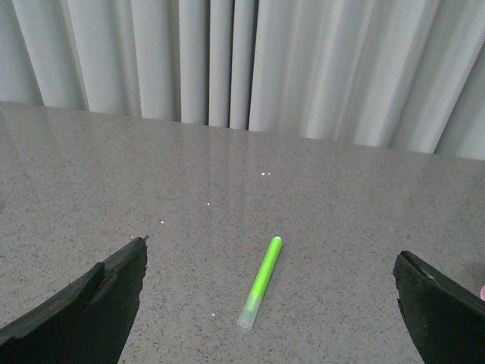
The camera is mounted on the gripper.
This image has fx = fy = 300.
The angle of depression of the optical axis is 32°.
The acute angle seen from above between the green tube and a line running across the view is 69°.
